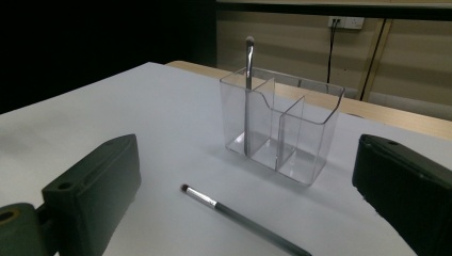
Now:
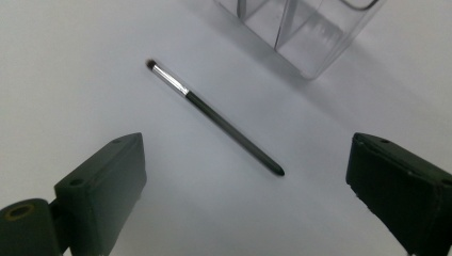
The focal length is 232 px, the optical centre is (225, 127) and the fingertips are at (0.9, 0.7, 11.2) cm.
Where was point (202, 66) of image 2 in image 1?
[224, 186]
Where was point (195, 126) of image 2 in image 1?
[225, 230]
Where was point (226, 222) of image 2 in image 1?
out of view
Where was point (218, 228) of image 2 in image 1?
out of view
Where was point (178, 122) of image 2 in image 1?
[209, 228]
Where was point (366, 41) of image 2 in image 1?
[335, 160]
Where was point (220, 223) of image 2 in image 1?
out of view
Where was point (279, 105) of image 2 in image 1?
[290, 205]
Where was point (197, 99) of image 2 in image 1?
[224, 207]
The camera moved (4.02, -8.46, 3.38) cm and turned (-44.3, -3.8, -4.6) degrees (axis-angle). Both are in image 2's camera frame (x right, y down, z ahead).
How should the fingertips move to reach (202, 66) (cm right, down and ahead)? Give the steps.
Match in image 1: (224, 186)
Lens distortion: small
Corrected for the turn = (224, 186) rotated by (44.3, 3.8, 4.6) degrees = (244, -7)
Disparity in y = -7 - 66 = -73 px
Pixels from centre = -7 - 127 = -134 px
Depth = (focal length * move down - pixels from centre * move ahead) / disparity = (232 * (-8.46) - (-134) * 3.38) / (-73) = (-1962.72 - (-452.92)) / (-73) = -1509.8 / (-73) = 20.7 cm
Right of the camera = (x - centre x) * depth / focal length = (202 - 225) * 20.7 / 232 = -2.1 cm
Down from the camera = (y - centre y) * depth / focal length = (66 - 127) * 20.7 / 232 = -5.4 cm
From the fingertips = (right, down, depth) - fingertips = (-2.1, -5.4, 20.7) - (0.9, 0.7, 11.2) = (-3.0, -6.1, 9.5) cm
Is that point where the fingertips would close? no
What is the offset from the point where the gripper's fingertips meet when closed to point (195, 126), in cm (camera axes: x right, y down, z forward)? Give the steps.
Match in image 1: (225, 230)
Lens distortion: small
Corrected for the turn = (225, 230) rotated by (44.3, 3.8, 4.6) degrees = (240, 41)
Disparity in y = 41 - 126 = -85 px
Pixels from centre = 41 - 127 = -86 px
Depth = (focal length * move down - pixels from centre * move ahead) / disparity = (232 * (-8.46) - (-86) * 3.38) / (-85) = (-1962.72 - (-290.68)) / (-85) = -1672.04 / (-85) = 19.7 cm
Right of the camera = (x - centre x) * depth / focal length = (195 - 225) * 19.7 / 232 = -2.5 cm
Down from the camera = (y - centre y) * depth / focal length = (126 - 127) * 19.7 / 232 = -0.1 cm
From the fingertips = (right, down, depth) - fingertips = (-2.5, -0.1, 19.7) - (0.9, 0.7, 11.2) = (-3.4, -0.8, 8.5) cm
Is that point where the fingertips would close? no
